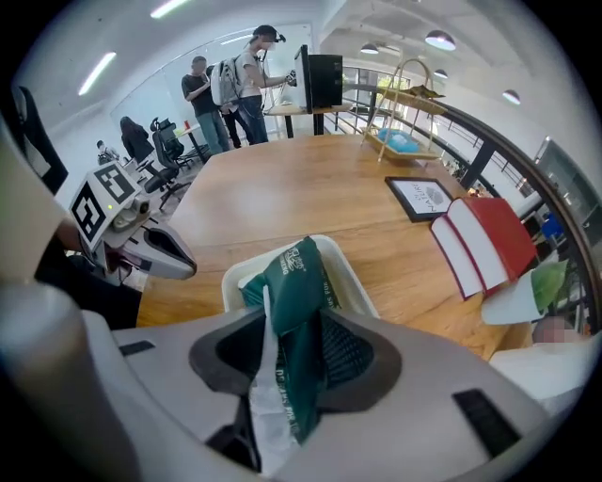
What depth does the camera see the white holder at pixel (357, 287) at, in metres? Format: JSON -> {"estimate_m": 0.115}
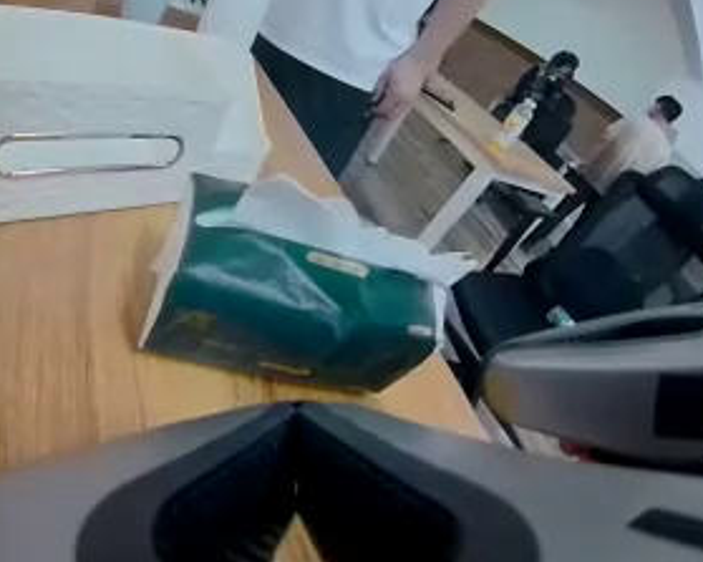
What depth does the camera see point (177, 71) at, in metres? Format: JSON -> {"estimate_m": 0.215}
